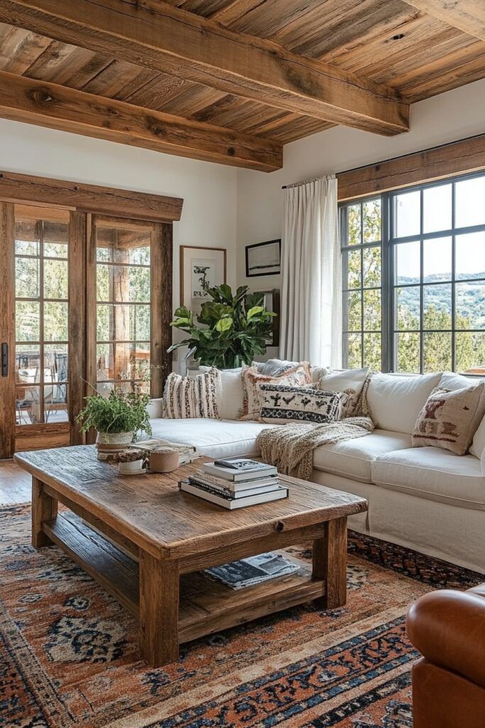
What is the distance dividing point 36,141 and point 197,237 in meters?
1.75

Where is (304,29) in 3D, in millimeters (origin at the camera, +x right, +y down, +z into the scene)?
(358, -1935, 3416)

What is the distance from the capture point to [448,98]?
4.18 m

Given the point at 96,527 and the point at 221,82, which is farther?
the point at 221,82

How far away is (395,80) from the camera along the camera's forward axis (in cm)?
410

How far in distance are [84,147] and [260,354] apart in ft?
8.01

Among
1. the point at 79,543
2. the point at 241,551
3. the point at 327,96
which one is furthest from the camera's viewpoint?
the point at 327,96

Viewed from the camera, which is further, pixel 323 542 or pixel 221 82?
pixel 221 82

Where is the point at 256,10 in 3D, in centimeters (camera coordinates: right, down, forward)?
(8, -192, 321)

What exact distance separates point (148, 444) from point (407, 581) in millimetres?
1367

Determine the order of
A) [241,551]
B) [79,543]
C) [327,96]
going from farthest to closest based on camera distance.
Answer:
[327,96] → [79,543] → [241,551]

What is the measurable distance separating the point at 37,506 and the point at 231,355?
2836 mm

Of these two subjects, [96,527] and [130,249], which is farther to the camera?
[130,249]

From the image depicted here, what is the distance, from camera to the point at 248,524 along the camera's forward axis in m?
1.96

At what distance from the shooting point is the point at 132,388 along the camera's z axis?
5738mm

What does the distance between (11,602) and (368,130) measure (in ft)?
12.7

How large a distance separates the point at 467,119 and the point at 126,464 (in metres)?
3.32

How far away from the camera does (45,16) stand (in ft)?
9.30

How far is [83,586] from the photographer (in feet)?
8.05

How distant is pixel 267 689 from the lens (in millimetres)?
1737

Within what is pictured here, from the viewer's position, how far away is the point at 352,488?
322cm

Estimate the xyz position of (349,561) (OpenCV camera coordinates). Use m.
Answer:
(0.51, 0.94, 2.79)

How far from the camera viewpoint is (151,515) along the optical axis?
204 centimetres
